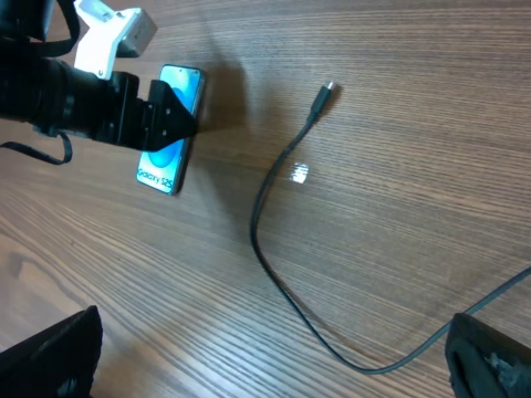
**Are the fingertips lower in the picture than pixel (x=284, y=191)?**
yes

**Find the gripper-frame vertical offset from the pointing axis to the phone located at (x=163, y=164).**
down by 65 mm

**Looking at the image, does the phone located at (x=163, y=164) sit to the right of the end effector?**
no

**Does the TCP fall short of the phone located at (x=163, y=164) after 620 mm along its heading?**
no

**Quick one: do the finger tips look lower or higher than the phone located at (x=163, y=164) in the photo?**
lower

